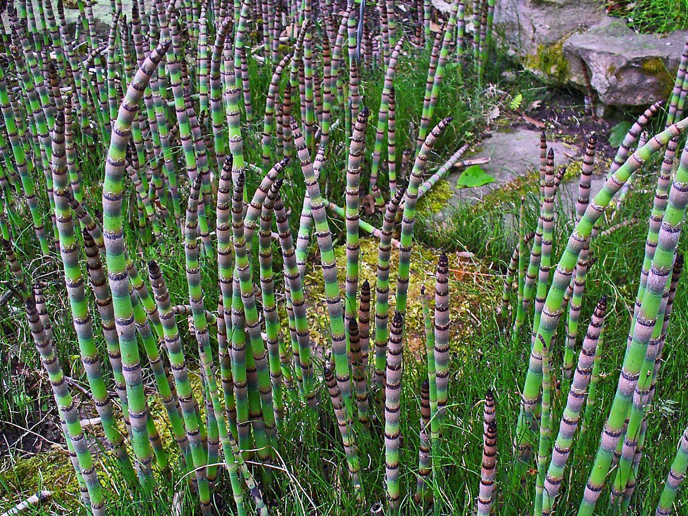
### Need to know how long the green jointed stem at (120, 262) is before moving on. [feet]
1.3 feet

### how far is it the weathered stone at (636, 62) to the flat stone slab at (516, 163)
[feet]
1.1 feet

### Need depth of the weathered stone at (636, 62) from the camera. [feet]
7.4 feet

